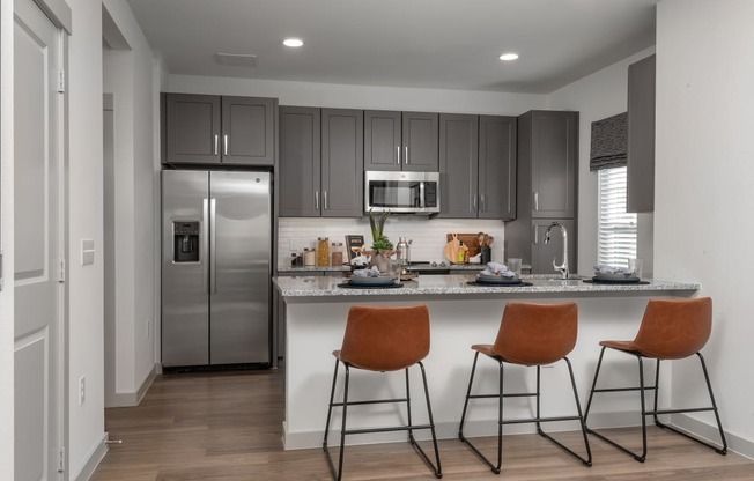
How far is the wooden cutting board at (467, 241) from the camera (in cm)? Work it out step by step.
Opposite edges: (446, 243), (479, 243)
Actual size ≈ 35.0 cm
Size in pixels = 479 - 446 = 33 px
Focal length ≈ 590 px
Depth = focal length × actual size / size in pixels = 590 × 35.0 / 33 = 625.8 cm
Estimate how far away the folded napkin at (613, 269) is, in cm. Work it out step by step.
Opposite edges: (594, 268), (629, 271)
Actual size ≈ 21.8 cm
Size in pixels = √((629 - 594)² + (271 - 268)²) = 35 px
Depth = focal length × actual size / size in pixels = 590 × 21.8 / 35 = 367.5 cm
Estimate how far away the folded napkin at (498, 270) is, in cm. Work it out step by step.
Opposite edges: (480, 271), (516, 275)
Actual size ≈ 21.4 cm
Size in pixels = √((516 - 480)² + (275 - 271)²) = 36 px
Depth = focal length × actual size / size in pixels = 590 × 21.4 / 36 = 350.7 cm
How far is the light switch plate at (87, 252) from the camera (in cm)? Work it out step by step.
Opposite edges: (88, 239), (88, 265)
Actual size ≈ 13.0 cm
Size in pixels = 265 - 239 = 26 px
Depth = focal length × actual size / size in pixels = 590 × 13.0 / 26 = 295.0 cm
